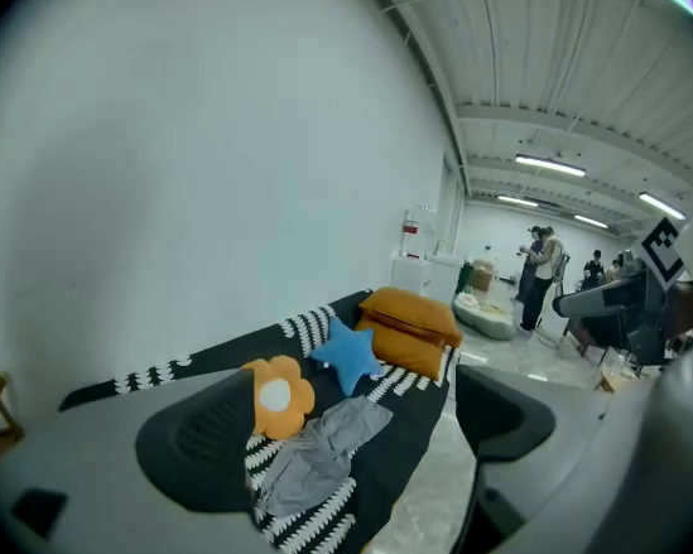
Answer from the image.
**Question:** please estimate depth for the surface at <447, 207>
Measure in m.
**Answer:** 3.29 meters

**Question:** Does the surface at <524, 323> sit beyond the 5 meters mark from the camera?
**Answer:** No

**Question:** Check if the surface at <494, 239> is closer to camera than the surface at <351, 260>.
**Answer:** No

**Question:** Which one is less deep in the scene, the surface at <501, 249> or the surface at <359, 283>?
**Answer:** The surface at <359, 283>

**Question:** dist the surface at <351, 260> to the surface at <524, 323> in m?
**Answer:** 3.08 meters

**Question:** Is the surface at <484, 317> less than 1 meter from the camera?
**Answer:** No

